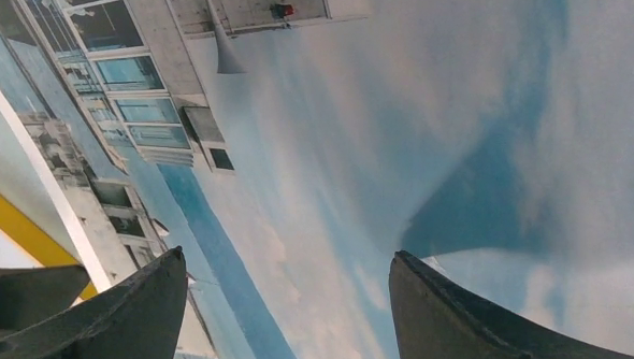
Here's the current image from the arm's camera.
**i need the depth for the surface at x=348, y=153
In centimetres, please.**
13.2 centimetres

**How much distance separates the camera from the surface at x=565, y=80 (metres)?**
0.092 metres

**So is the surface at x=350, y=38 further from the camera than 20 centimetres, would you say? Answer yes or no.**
no

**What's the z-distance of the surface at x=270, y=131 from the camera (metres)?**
0.142 metres

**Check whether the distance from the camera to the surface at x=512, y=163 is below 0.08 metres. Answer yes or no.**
no

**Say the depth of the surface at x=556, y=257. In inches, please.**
4.6 inches

